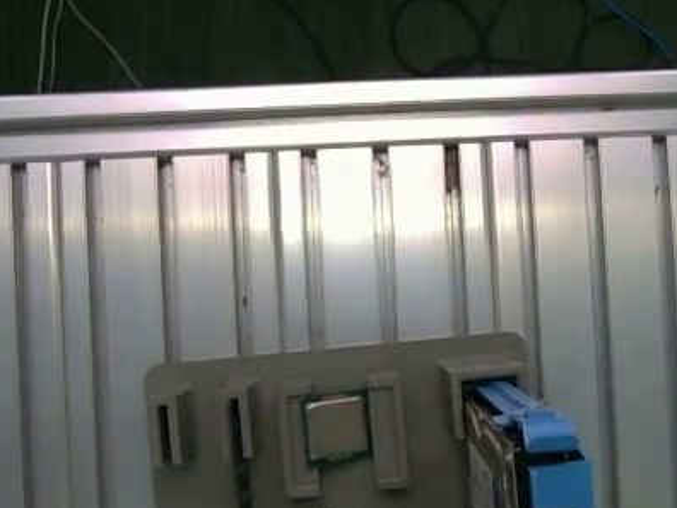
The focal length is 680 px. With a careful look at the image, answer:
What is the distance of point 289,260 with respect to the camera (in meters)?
0.38

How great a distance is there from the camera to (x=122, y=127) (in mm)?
398

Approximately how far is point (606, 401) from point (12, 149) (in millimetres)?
360

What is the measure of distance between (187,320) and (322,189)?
0.342ft

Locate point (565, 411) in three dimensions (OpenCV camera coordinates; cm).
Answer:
(12.6, 8.8, 36.6)

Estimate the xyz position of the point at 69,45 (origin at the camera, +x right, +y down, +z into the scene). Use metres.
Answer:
(-0.483, -0.376, 1.283)

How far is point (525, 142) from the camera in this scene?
38.3cm

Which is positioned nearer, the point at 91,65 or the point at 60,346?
the point at 60,346

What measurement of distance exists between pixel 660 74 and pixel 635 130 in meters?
0.04

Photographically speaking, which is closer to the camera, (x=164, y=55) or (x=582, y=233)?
(x=582, y=233)

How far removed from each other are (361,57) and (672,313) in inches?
38.28

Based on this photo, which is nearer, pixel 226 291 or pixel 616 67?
pixel 226 291

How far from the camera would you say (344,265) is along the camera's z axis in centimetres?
38.1

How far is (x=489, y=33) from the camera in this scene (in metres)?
1.24

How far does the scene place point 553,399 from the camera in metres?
0.37

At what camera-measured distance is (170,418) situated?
0.35 m

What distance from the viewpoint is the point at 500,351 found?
14.29 inches

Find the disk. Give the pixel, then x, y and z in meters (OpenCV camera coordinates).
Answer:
(522, 462), at (0.060, 0.068, 0.215)
